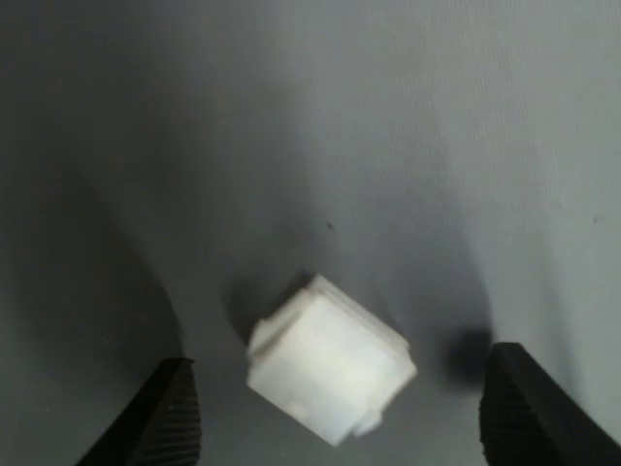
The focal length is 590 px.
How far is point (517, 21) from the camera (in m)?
0.109
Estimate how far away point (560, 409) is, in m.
0.091
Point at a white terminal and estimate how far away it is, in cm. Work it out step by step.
Location: (330, 371)
Endpoints: (267, 317), (386, 407)
Apparent size = √((386 - 267)² + (407 - 317)²) = 149 px
Actual size ≈ 3.0 cm
Distance = focal length · actual size / apparent size = 590 · 3.0 / 149 = 11.9 cm
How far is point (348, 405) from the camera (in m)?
0.118
